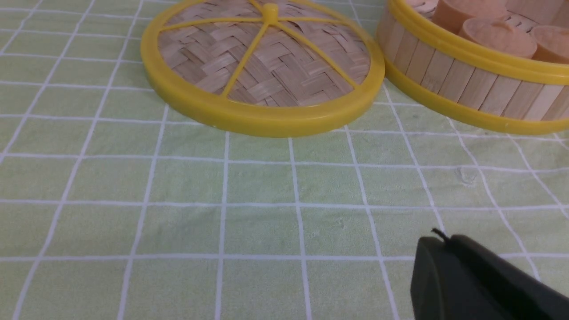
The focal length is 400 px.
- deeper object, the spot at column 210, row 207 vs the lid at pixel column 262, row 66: the lid at pixel column 262, row 66
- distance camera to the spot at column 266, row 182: 27.8 cm
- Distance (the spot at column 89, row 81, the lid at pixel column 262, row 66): 14.2 cm
